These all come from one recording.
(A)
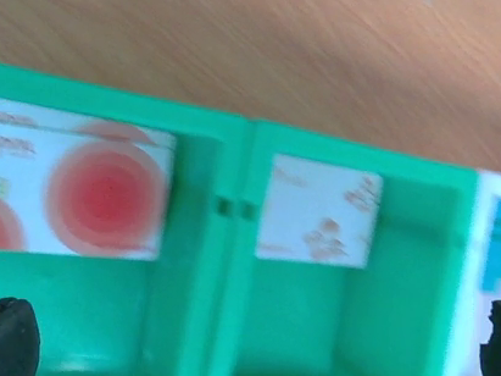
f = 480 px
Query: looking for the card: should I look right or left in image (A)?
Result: left
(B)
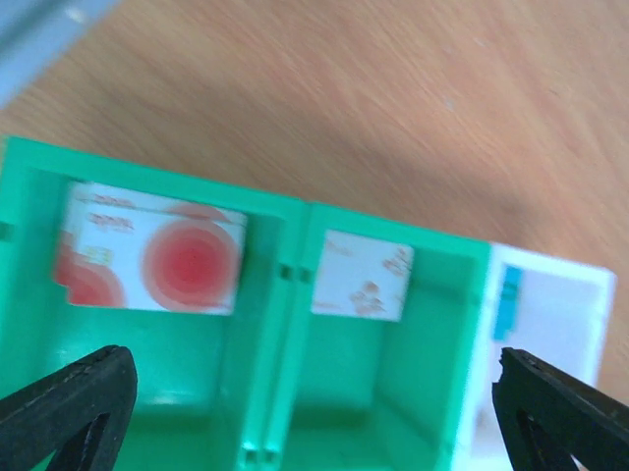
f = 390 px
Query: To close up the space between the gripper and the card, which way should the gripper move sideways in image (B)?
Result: left
